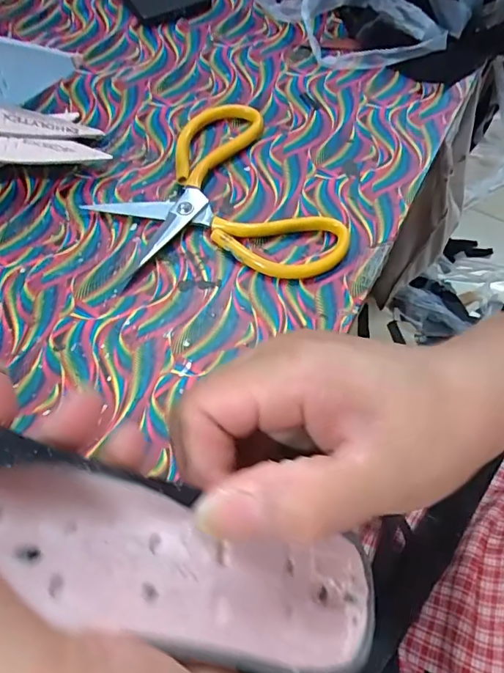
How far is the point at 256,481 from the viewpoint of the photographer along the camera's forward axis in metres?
0.138

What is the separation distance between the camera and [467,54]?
44.8 cm

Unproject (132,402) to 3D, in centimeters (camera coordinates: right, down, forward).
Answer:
(-7.4, 4.1, 29.6)

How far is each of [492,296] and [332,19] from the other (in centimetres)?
85.9

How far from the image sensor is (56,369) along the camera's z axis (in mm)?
305

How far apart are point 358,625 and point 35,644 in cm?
11.4

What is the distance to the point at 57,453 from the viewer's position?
0.129 m

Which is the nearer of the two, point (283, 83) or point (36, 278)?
point (36, 278)

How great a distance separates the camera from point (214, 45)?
1.497ft

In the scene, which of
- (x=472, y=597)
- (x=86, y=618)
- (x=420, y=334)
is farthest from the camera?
(x=420, y=334)

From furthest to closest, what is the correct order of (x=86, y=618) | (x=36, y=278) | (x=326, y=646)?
(x=36, y=278), (x=326, y=646), (x=86, y=618)

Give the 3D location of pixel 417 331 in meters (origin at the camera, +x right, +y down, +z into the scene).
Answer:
(0.381, -0.013, 1.096)

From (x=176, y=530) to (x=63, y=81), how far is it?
43.0 cm

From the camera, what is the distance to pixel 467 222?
1.256 meters

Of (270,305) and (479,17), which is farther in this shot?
(479,17)

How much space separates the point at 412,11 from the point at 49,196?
36.5cm

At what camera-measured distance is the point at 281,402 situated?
15.2 cm

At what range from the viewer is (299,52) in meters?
0.458

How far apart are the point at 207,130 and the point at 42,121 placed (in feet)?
0.431

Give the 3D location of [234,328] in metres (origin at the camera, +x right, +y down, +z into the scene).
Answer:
(-0.012, -0.005, 0.322)

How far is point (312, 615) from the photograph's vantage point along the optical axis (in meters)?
0.158

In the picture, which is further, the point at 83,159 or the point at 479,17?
the point at 479,17

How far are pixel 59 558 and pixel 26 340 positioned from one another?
0.219 m
